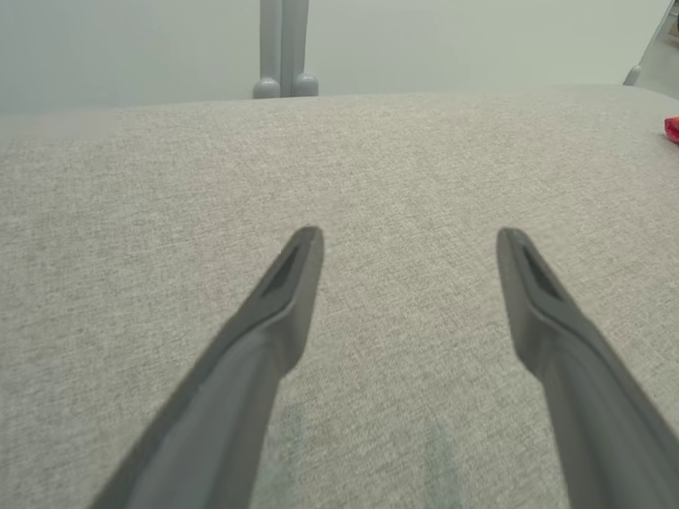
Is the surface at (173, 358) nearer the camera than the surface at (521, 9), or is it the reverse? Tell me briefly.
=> Going with the surface at (173, 358).
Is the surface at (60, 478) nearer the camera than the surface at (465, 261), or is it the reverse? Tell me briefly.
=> Going with the surface at (60, 478).
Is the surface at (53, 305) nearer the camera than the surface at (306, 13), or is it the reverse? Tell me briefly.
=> Going with the surface at (53, 305).
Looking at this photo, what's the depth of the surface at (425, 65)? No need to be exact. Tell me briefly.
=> Around 713 mm.
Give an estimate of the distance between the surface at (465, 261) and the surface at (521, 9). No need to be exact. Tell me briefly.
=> It's about 714 mm.
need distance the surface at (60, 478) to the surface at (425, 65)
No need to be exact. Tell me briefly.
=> Roughly 732 mm in a straight line.
